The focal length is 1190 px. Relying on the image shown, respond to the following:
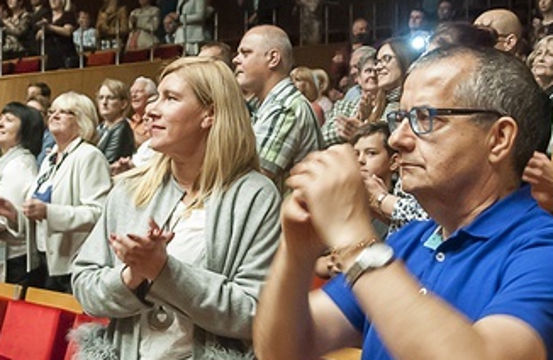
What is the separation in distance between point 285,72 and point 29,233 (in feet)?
5.58

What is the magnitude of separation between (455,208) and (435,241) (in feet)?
0.18

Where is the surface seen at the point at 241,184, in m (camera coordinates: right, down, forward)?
(-0.06, 0.01, 2.07)

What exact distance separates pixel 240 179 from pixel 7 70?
30.0 feet

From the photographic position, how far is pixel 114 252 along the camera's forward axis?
79.0 inches

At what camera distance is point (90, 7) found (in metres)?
14.2

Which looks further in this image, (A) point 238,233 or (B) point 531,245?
(A) point 238,233

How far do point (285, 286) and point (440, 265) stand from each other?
0.17 m

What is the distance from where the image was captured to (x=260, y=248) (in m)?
2.03

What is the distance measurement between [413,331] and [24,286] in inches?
149

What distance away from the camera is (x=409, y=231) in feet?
4.55

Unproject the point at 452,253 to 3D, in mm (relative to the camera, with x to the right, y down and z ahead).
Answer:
(186, 78, 1258)

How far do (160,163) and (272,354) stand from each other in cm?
89

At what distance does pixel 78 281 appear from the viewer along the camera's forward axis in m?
2.06

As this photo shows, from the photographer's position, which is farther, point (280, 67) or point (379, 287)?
point (280, 67)

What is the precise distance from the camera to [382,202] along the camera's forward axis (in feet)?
9.38

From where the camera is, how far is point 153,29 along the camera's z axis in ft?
38.3

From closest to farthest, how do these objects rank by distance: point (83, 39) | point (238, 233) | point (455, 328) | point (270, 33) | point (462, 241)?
1. point (455, 328)
2. point (462, 241)
3. point (238, 233)
4. point (270, 33)
5. point (83, 39)

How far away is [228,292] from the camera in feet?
6.28

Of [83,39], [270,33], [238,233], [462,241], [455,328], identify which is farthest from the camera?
[83,39]

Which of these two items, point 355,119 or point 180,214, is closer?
point 180,214

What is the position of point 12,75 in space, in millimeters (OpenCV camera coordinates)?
(-2289, -901, 10505)

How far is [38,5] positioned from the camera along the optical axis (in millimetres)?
11134
